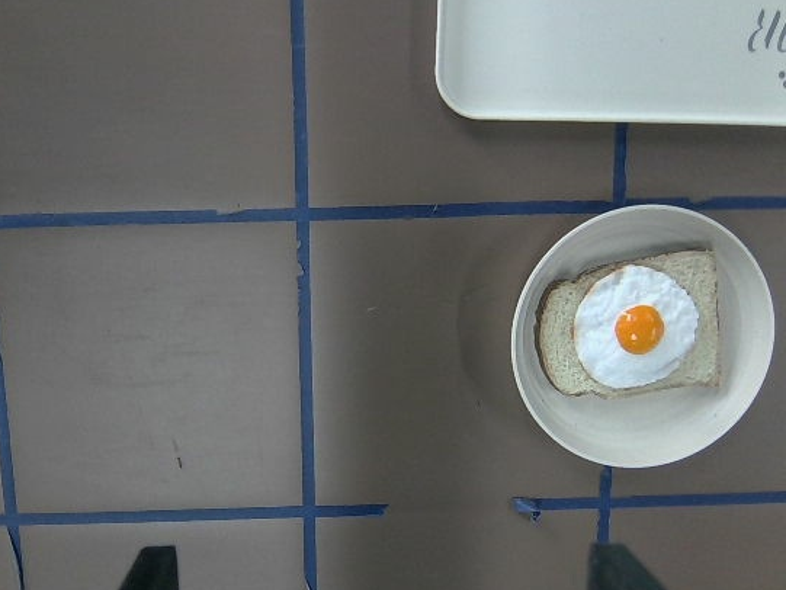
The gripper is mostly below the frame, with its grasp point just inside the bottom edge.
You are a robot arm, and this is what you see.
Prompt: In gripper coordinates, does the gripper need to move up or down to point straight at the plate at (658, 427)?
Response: down

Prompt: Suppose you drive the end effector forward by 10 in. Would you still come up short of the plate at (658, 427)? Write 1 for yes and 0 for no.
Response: 1

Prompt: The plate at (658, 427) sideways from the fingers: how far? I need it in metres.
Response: 0.248 m to the right

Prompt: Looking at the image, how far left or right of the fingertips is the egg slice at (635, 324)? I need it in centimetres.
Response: 21.3 cm to the right

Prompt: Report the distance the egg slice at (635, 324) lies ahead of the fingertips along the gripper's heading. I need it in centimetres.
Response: approx. 34.1 cm

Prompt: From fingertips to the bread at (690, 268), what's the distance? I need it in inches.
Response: approx. 17.3 in

